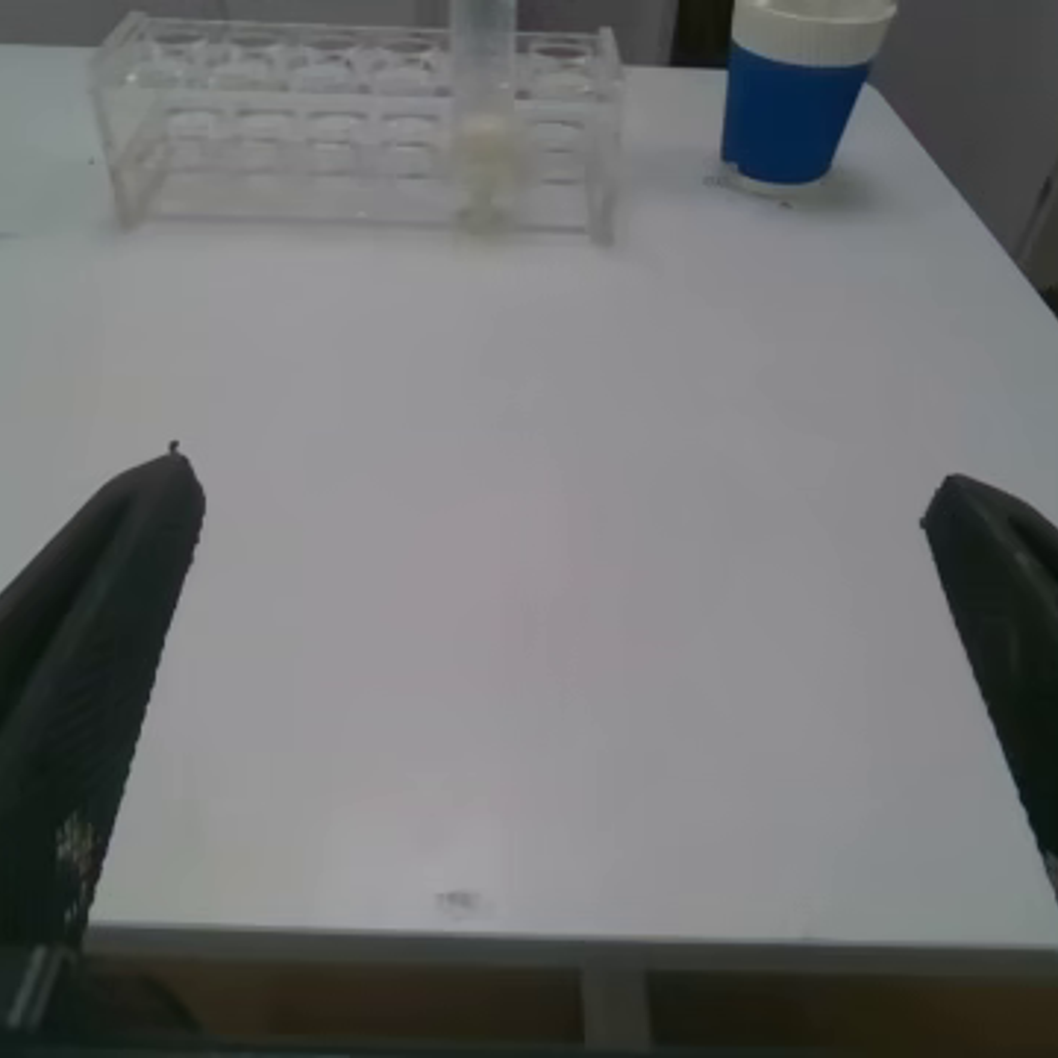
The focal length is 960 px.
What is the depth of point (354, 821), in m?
0.243
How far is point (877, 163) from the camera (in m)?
0.538
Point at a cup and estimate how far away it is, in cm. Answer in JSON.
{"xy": [806, 42], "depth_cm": 44.6}
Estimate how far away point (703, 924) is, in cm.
22.6
